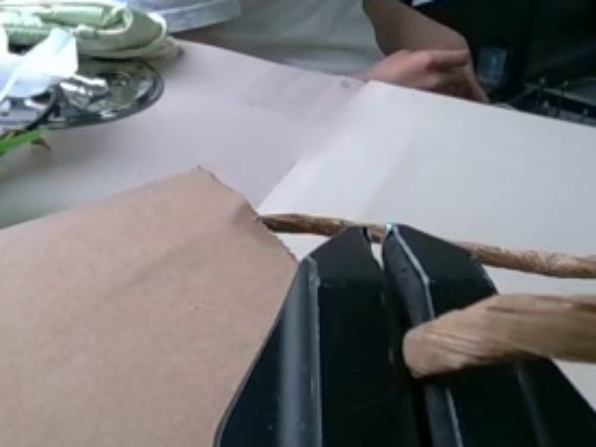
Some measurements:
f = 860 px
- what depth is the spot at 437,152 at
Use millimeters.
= 591
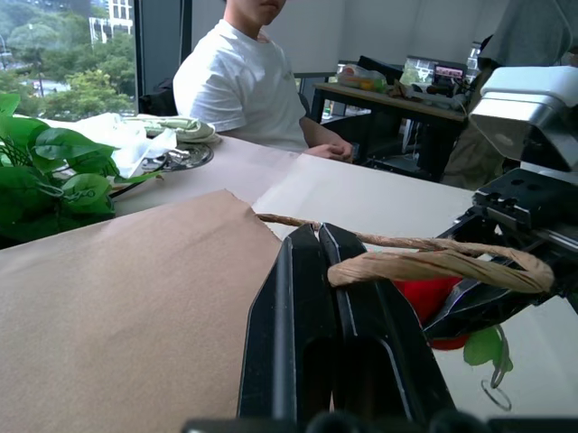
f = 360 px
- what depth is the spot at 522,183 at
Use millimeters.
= 172
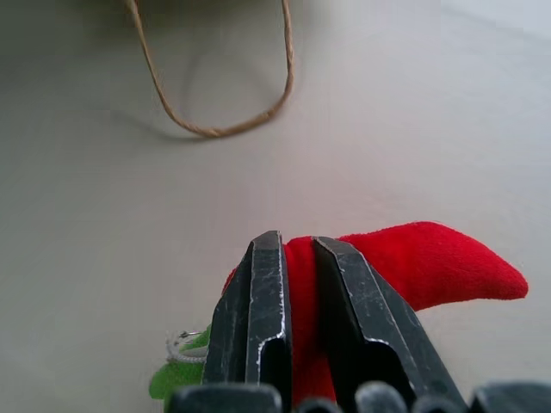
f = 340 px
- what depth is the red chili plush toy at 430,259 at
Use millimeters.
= 89
